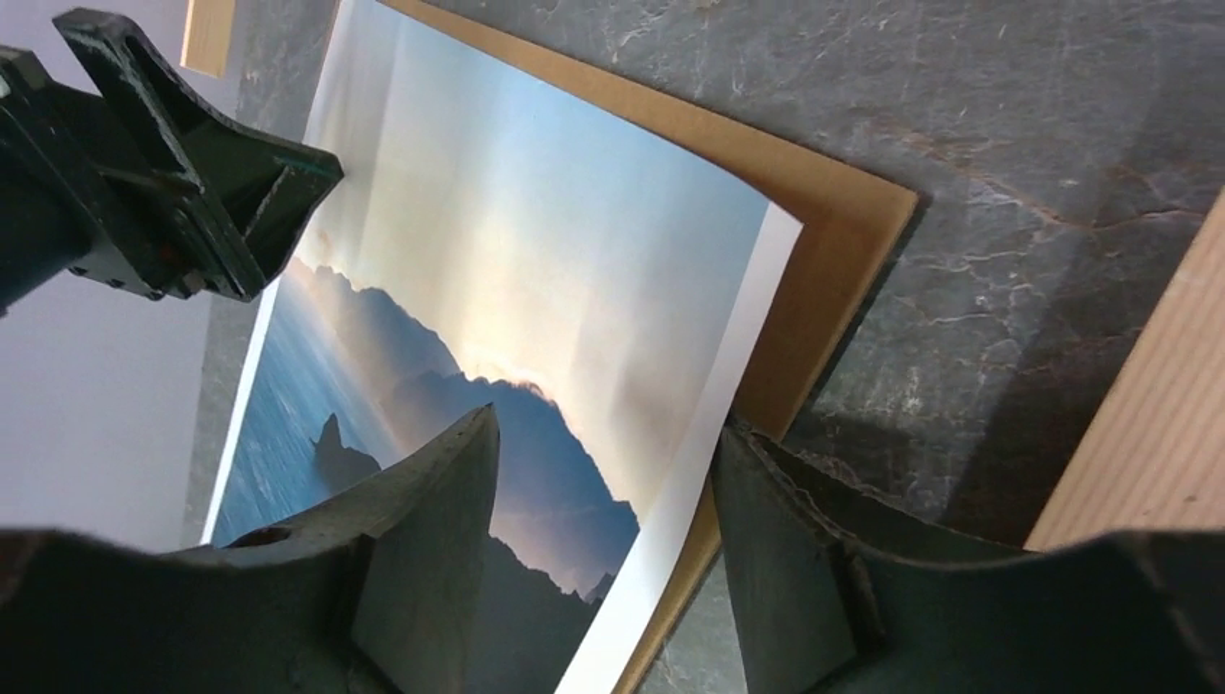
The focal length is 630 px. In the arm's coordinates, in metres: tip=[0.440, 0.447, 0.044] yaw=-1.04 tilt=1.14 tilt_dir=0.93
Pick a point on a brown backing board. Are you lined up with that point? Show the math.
Brown backing board: pixel (1141, 480)
Where the gripper would land if lowered straight down: (666, 418)
Error right in the image ≈ 0.099 m
Error up in the image ≈ -0.009 m
Image right, in the arm's axes = (cos(yaw), sin(yaw)) = (cos(-1.04), sin(-1.04)) = (0.506, -0.862)
Image up, in the arm's axes = (-sin(yaw), cos(yaw)) = (0.862, 0.506)
Move = error right · image right + error up · image up = 0.099 · (0.506, -0.862) + (-0.009) · (0.862, 0.506) = (0.042, -0.090) m
Target = tip + move = (0.440, 0.447) + (0.042, -0.090) = (0.482, 0.357) m
Length of the move = √(0.042² + (-0.090)²) = 0.099 m
Lined up (within 0.02 m)? 0.099 ≥ 0.02, so no
